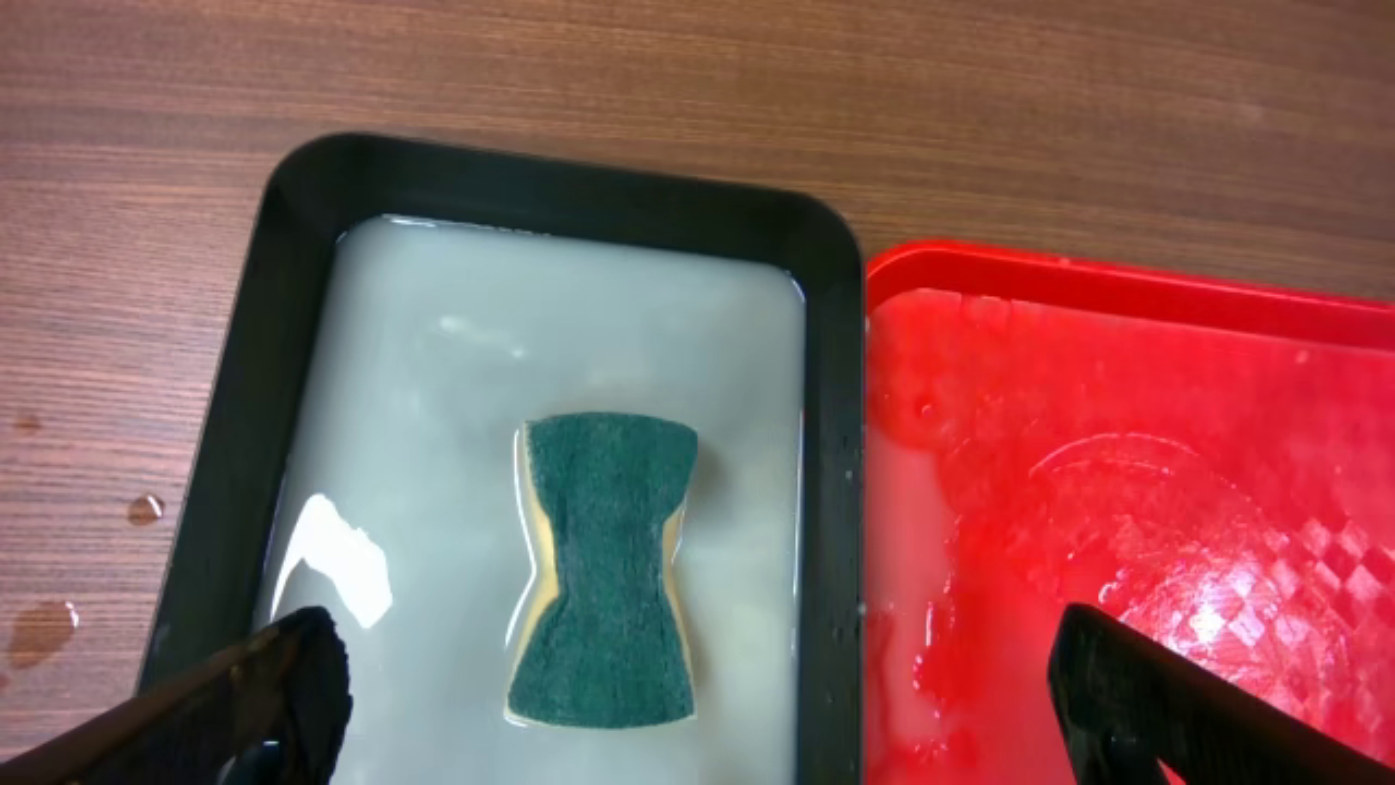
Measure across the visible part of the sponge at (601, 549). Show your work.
Actual size ≈ 8.8 cm
Edges: (599, 727), (604, 413)
Size in the image = √((604 - 599)² + (727 - 413)²) = 314 px
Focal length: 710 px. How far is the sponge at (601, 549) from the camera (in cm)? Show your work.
Depth = focal length · actual size / size in the image = 710 · 8.8 / 314 = 19.9 cm
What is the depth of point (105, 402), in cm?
22.7
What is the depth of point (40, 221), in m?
0.240
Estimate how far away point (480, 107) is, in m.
0.275
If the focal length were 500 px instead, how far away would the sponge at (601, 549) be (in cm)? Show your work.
Depth = focal length · actual size / size in the image = 500 · 8.8 / 314 = 14.0 cm
